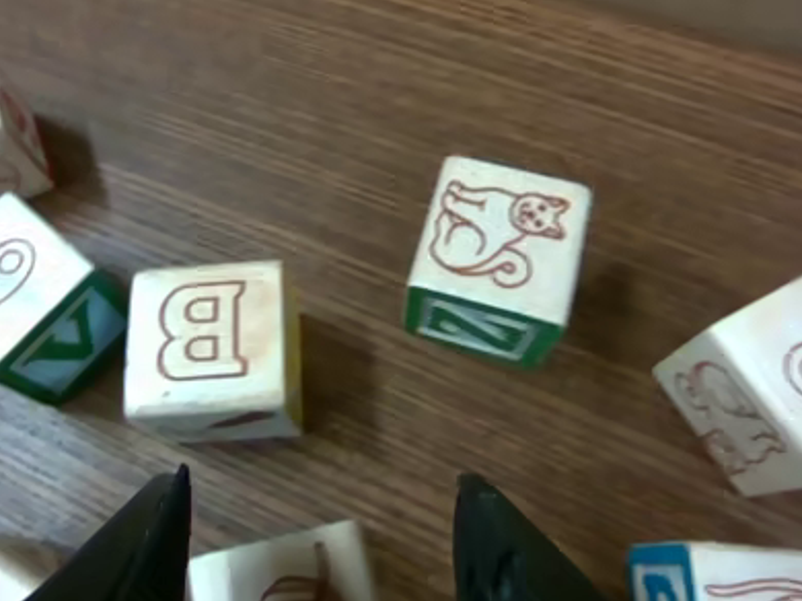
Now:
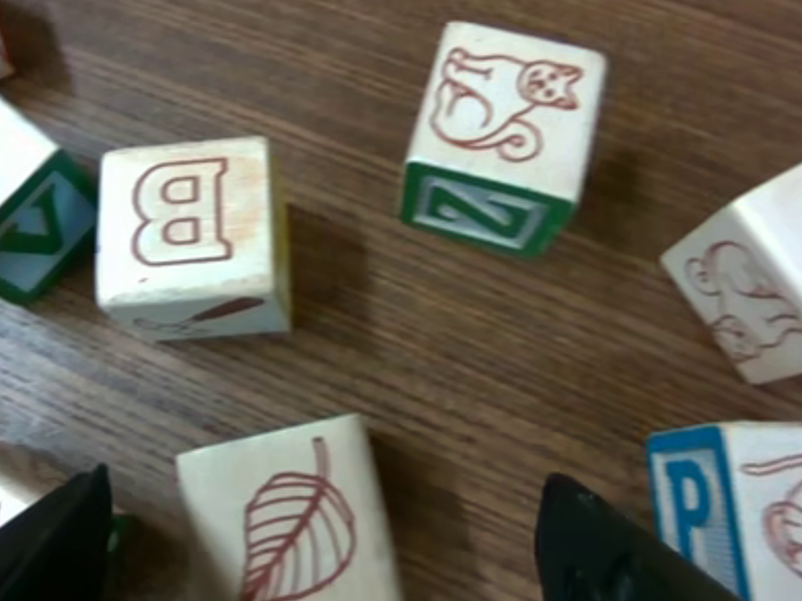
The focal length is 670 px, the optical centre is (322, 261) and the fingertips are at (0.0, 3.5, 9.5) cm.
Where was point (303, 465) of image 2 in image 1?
[306, 569]
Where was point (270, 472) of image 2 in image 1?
[275, 576]
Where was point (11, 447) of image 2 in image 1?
[38, 544]
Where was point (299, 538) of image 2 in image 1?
out of view
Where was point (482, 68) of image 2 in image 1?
[476, 200]
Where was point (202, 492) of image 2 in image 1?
[212, 595]
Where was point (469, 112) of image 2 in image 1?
[465, 240]
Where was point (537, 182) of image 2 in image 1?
[528, 306]
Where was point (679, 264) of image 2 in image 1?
[669, 377]
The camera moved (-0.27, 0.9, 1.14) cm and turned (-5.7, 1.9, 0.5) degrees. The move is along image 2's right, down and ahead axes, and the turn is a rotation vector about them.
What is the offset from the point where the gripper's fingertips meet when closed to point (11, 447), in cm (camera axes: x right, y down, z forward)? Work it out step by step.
Same point in image 1: (38, 544)
Lens distortion: small
With the camera's turn undone = (38, 544) rotated by (5.7, -1.9, -0.5) degrees = (24, 474)
Disparity in y = 474 - 447 = 27 px
Pixels from centre = 474 - 261 = 213 px
Depth = (focal length · move down - pixels from centre · move ahead) / disparity = (670 · 0.9 - 213 · 1.14) / 27 = (603 - 242.82) / 27 = 360.18 / 27 = 13.3 cm
Right of the camera = (x - centre x) · depth / focal length = (11 - 322) · 13.3 / 670 = -6.2 cm
Down from the camera = (y - centre y) · depth / focal length = (447 - 261) · 13.3 / 670 = 3.7 cm
Offset = (right, down, depth) - fingertips = (-6.2, 3.7, 13.3) - (0.0, 3.5, 9.5) = (-6.2, 0.2, 3.8) cm
If I closed now, would that point be between the fingertips? no
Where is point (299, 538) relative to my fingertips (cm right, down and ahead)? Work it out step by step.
Same point in image 1: out of view, so can't triangulate
Estimated depth ≈ 9.6 cm
Right of the camera = (x - centre x) · depth / focal length = (299 - 322) · 9.6 / 670 = -0.3 cm
Down from the camera = (y - centre y) · depth / focal length = (538 - 261) · 9.6 / 670 = 4.0 cm
Offset = (right, down, depth) - fingertips = (-0.3, 4.0, 9.6) - (0.0, 3.5, 9.5) = (-0.3, 0.5, 0.1) cm
If I closed now, would that point be between the fingertips? yes
